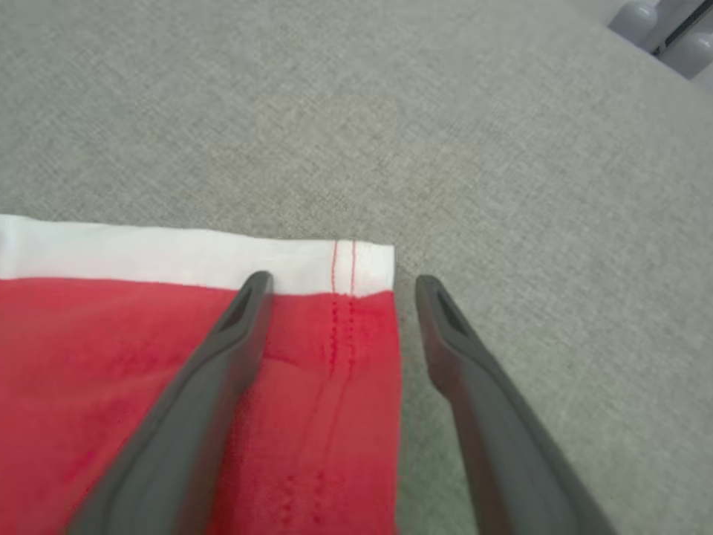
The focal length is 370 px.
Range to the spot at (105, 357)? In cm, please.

9.9 centimeters

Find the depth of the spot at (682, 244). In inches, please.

5.4 inches

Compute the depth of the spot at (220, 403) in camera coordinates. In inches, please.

2.8 inches

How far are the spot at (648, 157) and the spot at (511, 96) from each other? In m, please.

0.063 meters

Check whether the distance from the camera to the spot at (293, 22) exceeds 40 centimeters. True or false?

False

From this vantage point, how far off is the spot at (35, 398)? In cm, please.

9.2 centimeters

